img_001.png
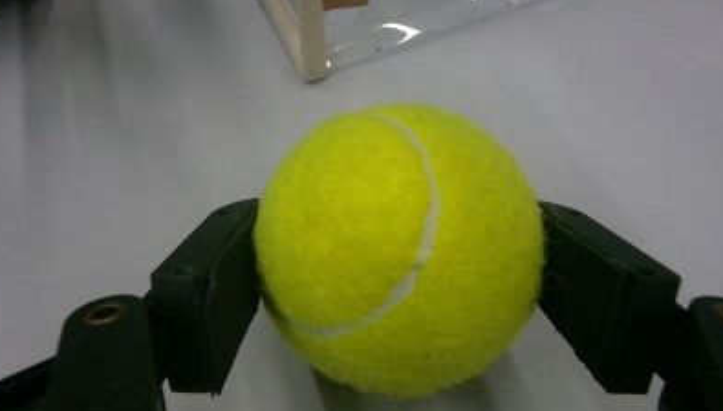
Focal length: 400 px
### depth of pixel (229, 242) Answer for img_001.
roughly 0.074 m

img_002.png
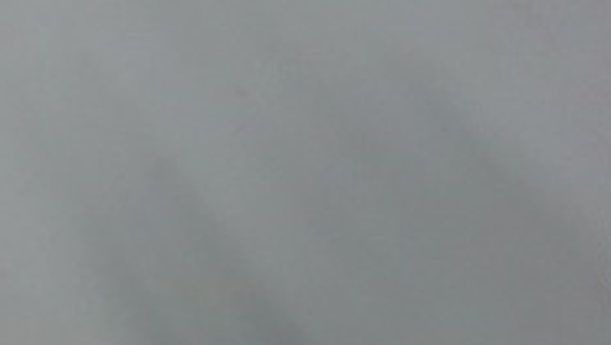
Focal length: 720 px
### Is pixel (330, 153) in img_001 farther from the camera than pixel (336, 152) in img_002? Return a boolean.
false

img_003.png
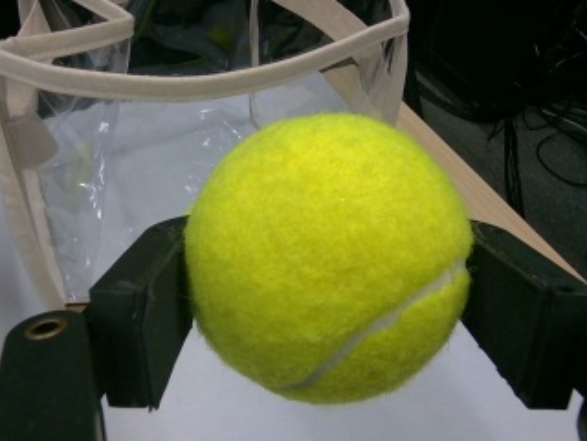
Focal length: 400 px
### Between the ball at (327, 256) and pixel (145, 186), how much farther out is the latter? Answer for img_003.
roughly 0.318 m

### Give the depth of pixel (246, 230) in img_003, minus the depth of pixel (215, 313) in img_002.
-0.138 m

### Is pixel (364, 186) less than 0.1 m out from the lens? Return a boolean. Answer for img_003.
true

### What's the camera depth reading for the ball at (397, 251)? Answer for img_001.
roughly 0.059 m

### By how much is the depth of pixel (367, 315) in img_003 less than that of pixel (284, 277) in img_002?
0.147 m

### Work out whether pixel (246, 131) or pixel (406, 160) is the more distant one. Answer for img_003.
pixel (246, 131)

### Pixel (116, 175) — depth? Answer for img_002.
roughly 0.225 m

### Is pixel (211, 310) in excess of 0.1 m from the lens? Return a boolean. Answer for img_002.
true

